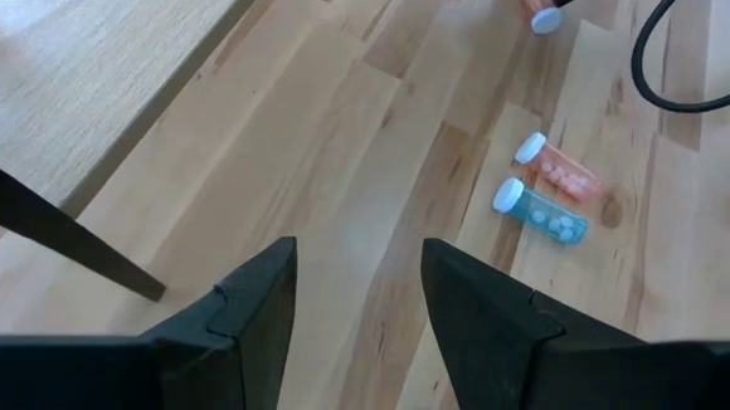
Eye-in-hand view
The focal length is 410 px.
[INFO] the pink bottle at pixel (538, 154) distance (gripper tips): 10.3 inches
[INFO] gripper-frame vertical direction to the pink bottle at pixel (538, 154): down
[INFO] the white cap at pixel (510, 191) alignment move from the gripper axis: 4.7 inches to the right, 1.9 inches down
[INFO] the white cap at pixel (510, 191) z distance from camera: 11.6 inches
